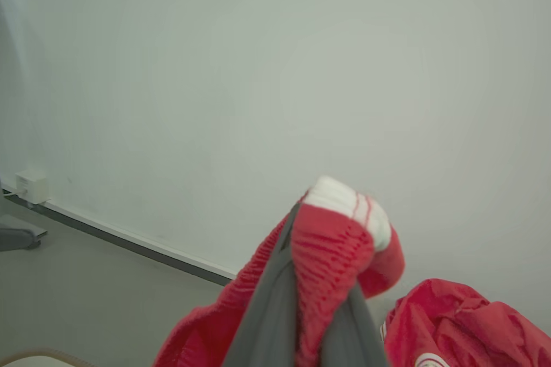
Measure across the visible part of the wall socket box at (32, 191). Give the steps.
Actual span ≈ 11.5 cm
Opposite edges: (32, 169), (32, 204)
Span in pixels = 204 - 169 = 35 px
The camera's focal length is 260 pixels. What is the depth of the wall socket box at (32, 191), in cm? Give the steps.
Distance = focal length · actual span / span in pixels = 260 · 11.5 / 35 = 85.4 cm
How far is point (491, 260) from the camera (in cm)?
61.3
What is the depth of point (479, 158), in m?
0.546
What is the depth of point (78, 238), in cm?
86.2
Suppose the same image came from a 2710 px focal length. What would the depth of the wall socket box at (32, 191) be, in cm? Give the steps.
Distance = focal length · actual span / span in pixels = 2710 · 11.5 / 35 = 890.4 cm
